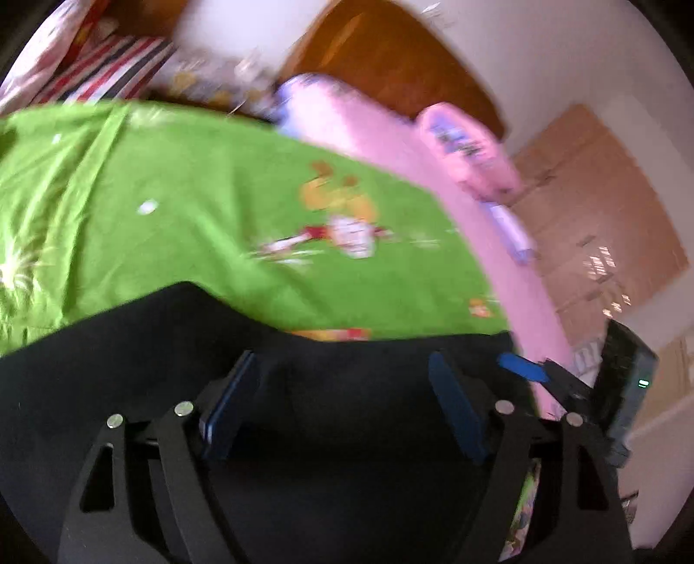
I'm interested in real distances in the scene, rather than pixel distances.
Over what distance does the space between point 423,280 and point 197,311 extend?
249 millimetres

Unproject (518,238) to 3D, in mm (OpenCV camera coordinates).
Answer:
(963, -266, 1253)

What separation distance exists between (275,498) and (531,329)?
3.306 feet

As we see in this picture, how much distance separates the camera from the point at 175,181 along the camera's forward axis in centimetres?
16.7

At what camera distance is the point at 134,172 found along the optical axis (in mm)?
145

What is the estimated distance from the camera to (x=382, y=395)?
5.82 inches

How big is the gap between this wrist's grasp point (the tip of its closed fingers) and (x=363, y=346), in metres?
0.035

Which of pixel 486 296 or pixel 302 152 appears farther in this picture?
pixel 486 296

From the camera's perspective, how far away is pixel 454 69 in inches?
43.83

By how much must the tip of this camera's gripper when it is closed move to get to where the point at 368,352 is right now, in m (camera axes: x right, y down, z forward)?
(0.015, 0.007, 0.032)

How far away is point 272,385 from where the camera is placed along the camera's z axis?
4.86 inches

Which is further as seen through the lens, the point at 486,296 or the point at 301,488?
the point at 486,296

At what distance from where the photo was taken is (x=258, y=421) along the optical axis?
110 millimetres

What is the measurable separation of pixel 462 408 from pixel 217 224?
18.4 cm

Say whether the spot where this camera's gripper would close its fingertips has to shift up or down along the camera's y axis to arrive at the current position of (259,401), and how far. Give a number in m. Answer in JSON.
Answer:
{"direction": "down", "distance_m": 0.021}

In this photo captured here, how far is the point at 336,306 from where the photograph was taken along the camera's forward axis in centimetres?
20.3

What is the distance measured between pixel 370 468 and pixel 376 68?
1.487m

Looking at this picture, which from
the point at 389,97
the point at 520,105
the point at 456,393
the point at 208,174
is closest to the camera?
the point at 456,393

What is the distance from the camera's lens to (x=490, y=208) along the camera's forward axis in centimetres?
133.8

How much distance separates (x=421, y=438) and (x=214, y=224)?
202 mm

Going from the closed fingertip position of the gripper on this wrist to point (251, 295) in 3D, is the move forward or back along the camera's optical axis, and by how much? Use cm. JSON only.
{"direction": "forward", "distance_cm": 3.3}

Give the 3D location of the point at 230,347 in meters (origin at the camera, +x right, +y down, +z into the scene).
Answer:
(-0.055, 0.030, 0.118)

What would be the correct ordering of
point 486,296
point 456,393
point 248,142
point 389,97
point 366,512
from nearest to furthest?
1. point 456,393
2. point 366,512
3. point 248,142
4. point 486,296
5. point 389,97

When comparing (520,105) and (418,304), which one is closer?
(418,304)

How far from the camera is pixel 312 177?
0.277m

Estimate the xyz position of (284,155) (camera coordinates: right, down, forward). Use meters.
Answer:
(-0.067, -0.145, 0.267)

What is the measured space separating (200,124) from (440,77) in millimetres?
1564
